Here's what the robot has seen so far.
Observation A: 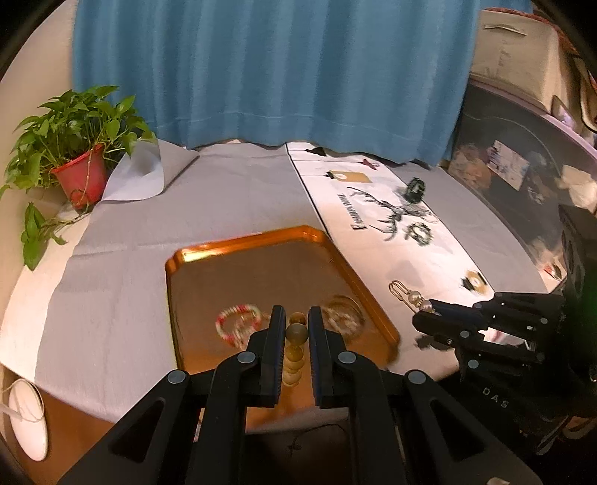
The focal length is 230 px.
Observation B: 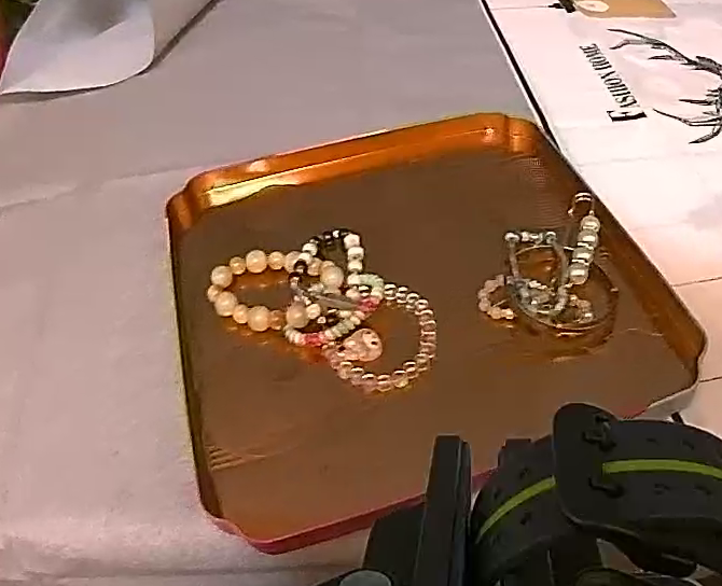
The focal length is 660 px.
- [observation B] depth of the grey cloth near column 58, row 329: 37 cm
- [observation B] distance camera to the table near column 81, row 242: 42 cm
